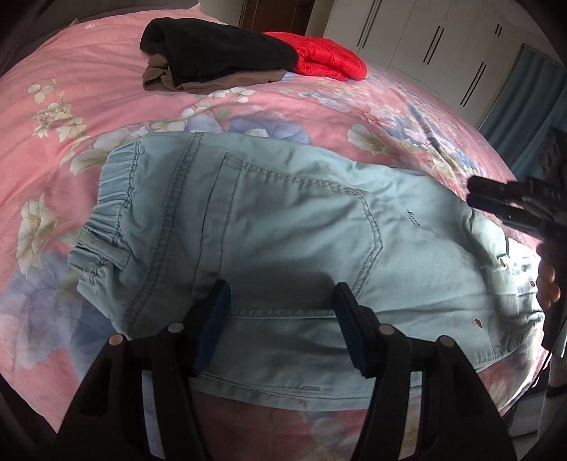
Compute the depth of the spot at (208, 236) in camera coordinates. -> 11.2 centimeters.
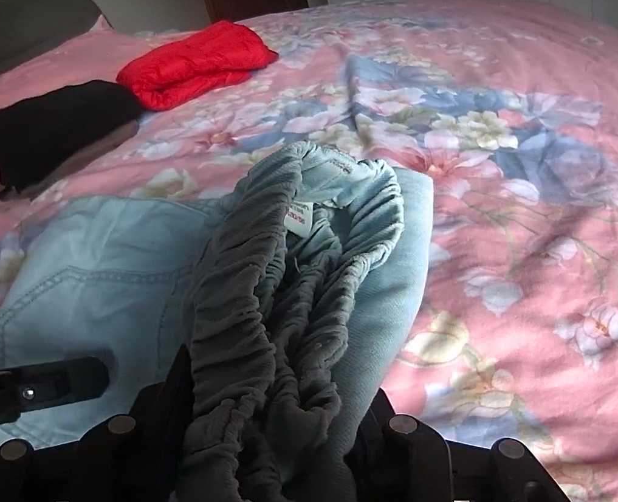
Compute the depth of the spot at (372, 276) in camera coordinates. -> 12.6 centimeters.
